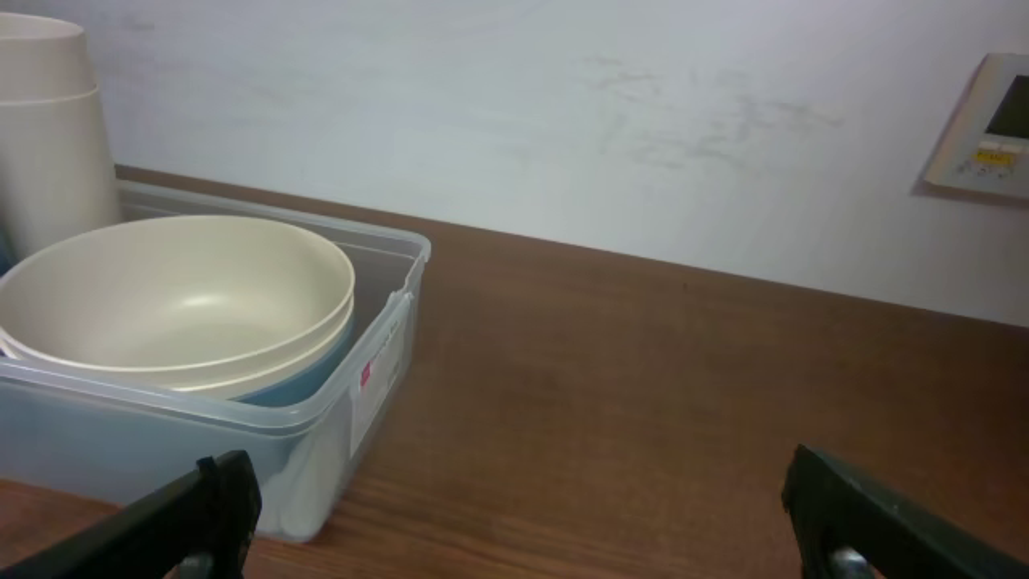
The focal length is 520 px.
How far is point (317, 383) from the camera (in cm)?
28.3
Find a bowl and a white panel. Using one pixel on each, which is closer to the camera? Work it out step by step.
Bowl: at (177, 298), depth ≈ 35.1 cm
White panel: at (983, 124), depth ≈ 49.2 cm
Comparison: 35.1 < 49.2
Closer: bowl
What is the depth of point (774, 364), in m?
0.458
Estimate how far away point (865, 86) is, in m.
0.502
